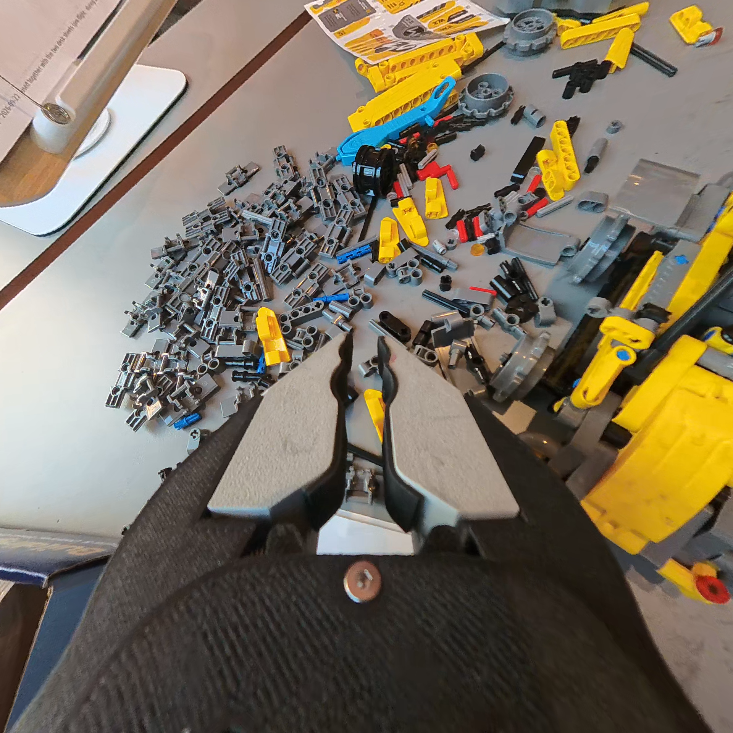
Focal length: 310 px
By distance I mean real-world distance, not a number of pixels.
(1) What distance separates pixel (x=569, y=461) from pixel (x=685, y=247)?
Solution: 0.096 metres
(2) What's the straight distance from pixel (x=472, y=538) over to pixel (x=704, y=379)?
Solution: 0.113 metres
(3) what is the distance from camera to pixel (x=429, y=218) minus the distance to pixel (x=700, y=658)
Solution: 0.092 metres
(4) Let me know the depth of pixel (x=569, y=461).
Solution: 0.123 metres
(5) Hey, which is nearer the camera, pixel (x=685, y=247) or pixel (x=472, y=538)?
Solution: pixel (x=472, y=538)
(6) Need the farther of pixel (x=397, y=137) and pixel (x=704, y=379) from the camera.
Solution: pixel (x=397, y=137)
